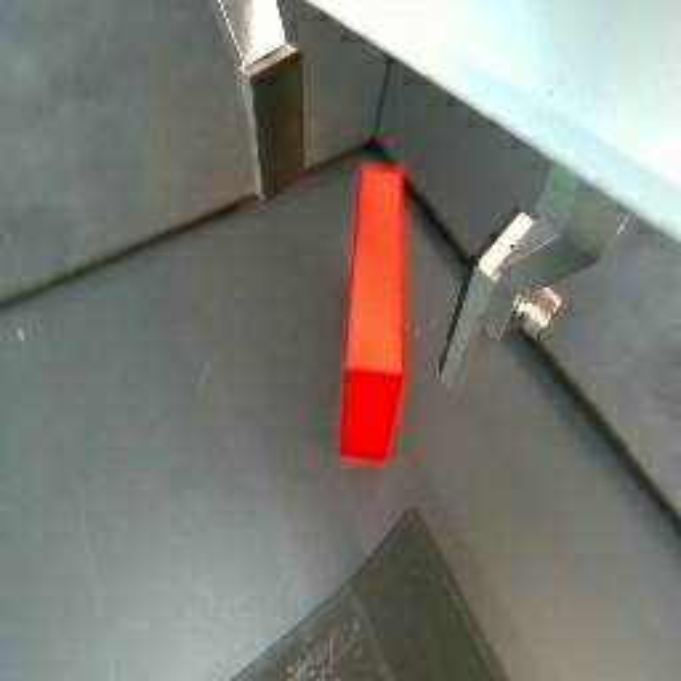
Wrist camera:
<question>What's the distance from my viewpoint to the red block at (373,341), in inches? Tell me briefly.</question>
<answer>Looking through the camera, the red block at (373,341) is about 6.9 in away.</answer>
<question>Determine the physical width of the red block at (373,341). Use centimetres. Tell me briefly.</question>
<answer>A gripper closing on the red block at (373,341) needs an opening of about 2.3 cm.</answer>
